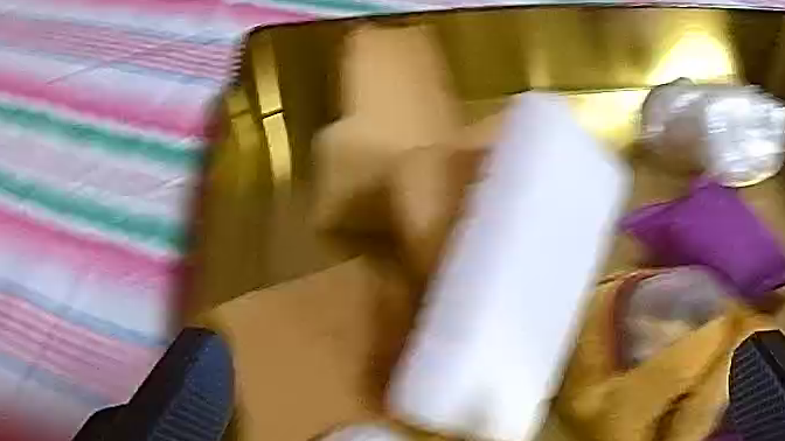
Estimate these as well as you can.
Q: From the viewpoint of someone facing the lens, which side is the white block at (493,340) on when compared to the purple packet at (707,229), left or right?
1) left
2) right
A: 2)
Q: Suppose someone rolled the white block at (493,340) directly at the purple packet at (707,229). Would it head toward the right or left of the photo?
1) right
2) left
A: 1)
Q: With a dark bar growing down from the image's top, would the purple packet at (707,229) stay uncovered longer than the white block at (493,340)?
1) no
2) yes
A: 1)
Q: Viewed upside down, would the purple packet at (707,229) look lower in the photo than the white block at (493,340)?
1) yes
2) no
A: 1)
